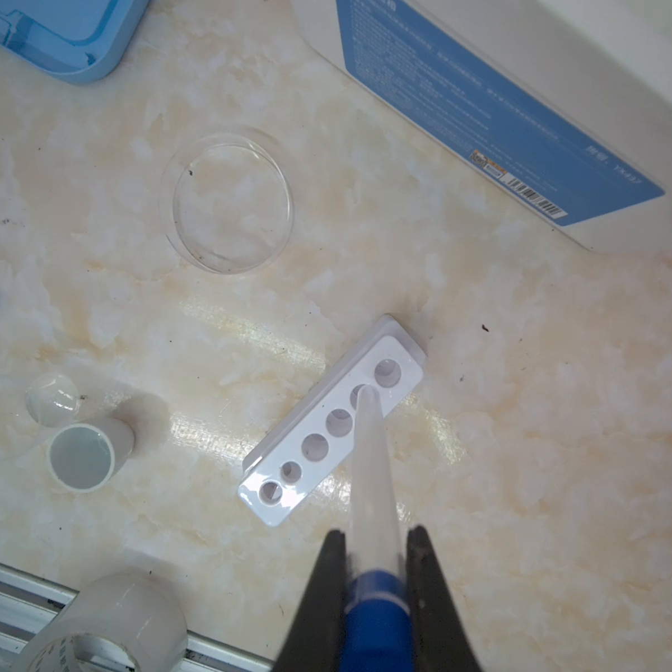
How wide is the petri dish seen at (224, 190) from the gripper's point of view? ~9.7 centimeters
In this image, which is closer: the white bin or the blue lid seen at (70, 36)? The white bin
The petri dish seen at (224, 190) and the white bin seen at (657, 164): distance? ~25.9 centimeters
Estimate the camera's range to the petri dish seen at (224, 190). ~27.6 centimeters
